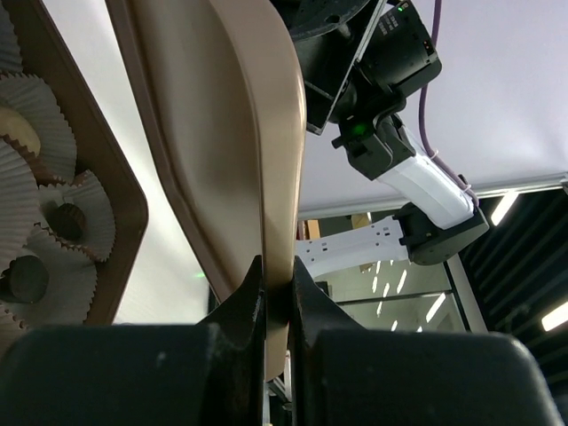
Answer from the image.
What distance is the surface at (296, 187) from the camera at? 0.10 m
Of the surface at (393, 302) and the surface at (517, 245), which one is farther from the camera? The surface at (393, 302)
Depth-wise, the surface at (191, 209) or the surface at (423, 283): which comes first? The surface at (191, 209)
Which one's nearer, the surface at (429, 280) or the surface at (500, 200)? The surface at (500, 200)
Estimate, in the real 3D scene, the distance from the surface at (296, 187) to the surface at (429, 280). 4.53 m
